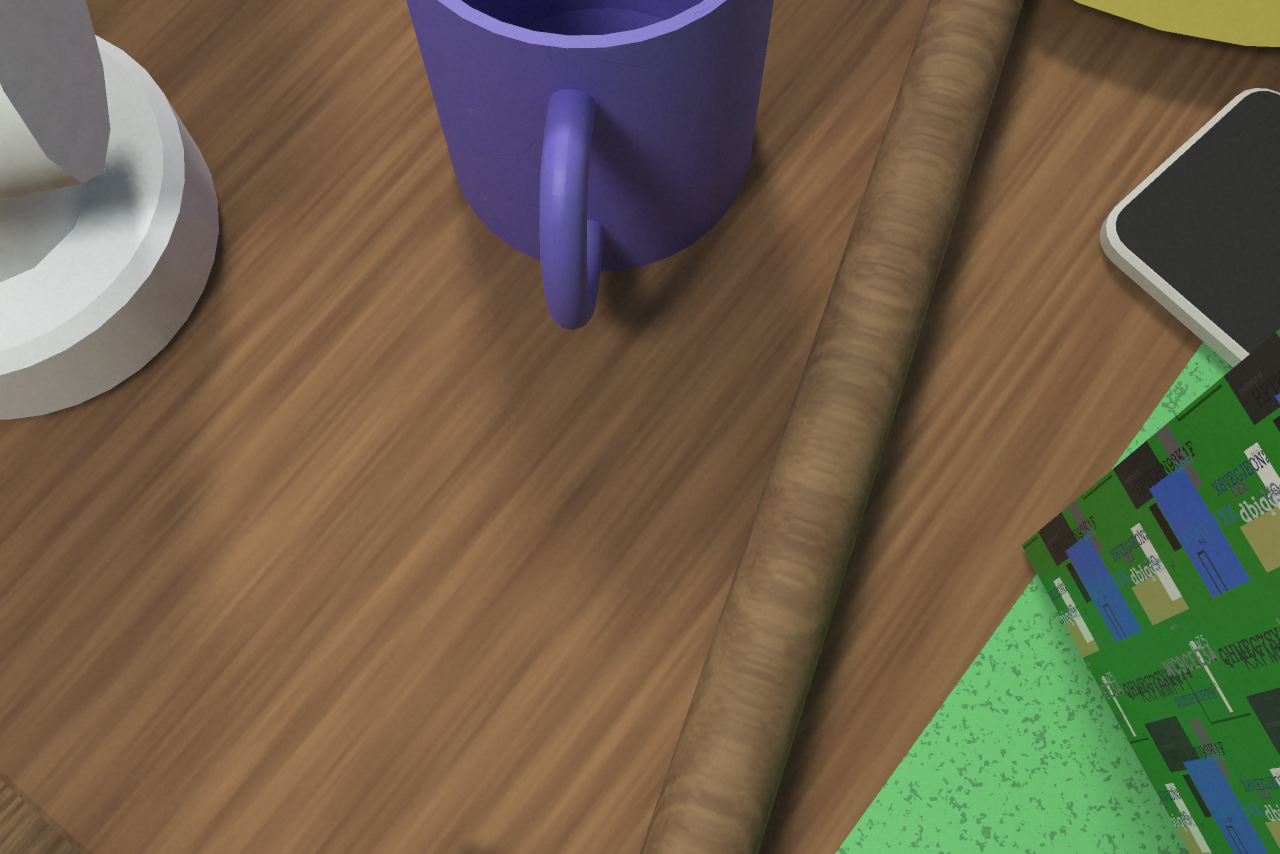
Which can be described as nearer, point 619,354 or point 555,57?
point 555,57

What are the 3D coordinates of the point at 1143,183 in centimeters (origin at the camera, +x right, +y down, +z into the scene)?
(13.7, -6.6, 34.4)

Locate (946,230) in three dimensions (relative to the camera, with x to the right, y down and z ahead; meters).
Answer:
(0.079, -0.051, 0.326)

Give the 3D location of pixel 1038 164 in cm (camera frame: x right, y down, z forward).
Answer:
(11.2, -7.4, 35.6)

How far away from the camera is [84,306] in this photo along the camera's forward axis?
30.5 cm

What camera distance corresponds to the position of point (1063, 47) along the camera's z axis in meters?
0.37

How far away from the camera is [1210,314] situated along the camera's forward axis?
331 millimetres

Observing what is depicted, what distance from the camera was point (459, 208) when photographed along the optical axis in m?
0.35

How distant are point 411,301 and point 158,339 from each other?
6.6 centimetres

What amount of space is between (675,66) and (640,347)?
0.304ft

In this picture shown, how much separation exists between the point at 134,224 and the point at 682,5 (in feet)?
0.52

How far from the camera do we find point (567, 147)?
258 millimetres

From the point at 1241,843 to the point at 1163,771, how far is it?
0.03 metres

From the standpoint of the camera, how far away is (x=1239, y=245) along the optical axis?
33.7cm

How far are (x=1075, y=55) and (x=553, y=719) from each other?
0.786 feet

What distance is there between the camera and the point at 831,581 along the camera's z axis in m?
0.29

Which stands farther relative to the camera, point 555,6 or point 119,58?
point 555,6

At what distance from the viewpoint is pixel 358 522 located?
32.3cm

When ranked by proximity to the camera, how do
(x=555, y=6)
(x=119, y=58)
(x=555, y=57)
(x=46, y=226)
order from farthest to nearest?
(x=555, y=6) → (x=119, y=58) → (x=46, y=226) → (x=555, y=57)

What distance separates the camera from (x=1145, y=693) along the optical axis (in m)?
0.28

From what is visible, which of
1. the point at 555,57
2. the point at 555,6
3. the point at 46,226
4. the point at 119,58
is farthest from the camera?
the point at 555,6

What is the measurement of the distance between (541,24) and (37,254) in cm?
15.2

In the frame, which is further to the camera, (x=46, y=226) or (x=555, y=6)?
(x=555, y=6)
